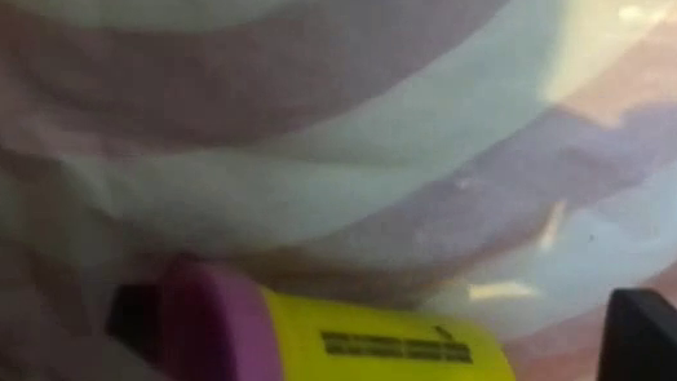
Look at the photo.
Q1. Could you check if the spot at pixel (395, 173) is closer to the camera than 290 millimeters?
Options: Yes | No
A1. Yes

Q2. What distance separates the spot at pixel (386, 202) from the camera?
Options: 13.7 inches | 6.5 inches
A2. 6.5 inches

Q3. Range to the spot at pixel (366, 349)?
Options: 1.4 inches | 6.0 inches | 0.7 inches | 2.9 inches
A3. 6.0 inches

